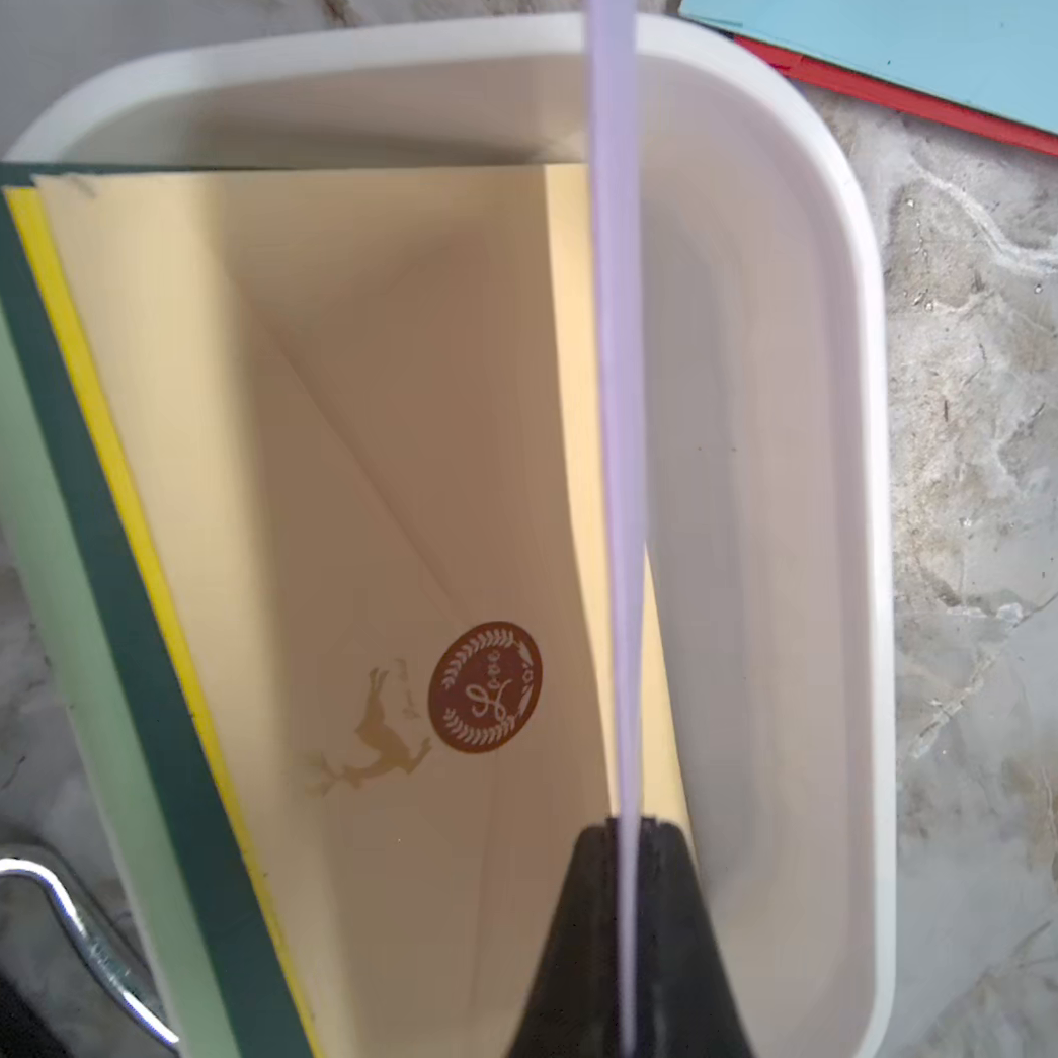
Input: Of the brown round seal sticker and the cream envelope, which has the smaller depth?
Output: The cream envelope.
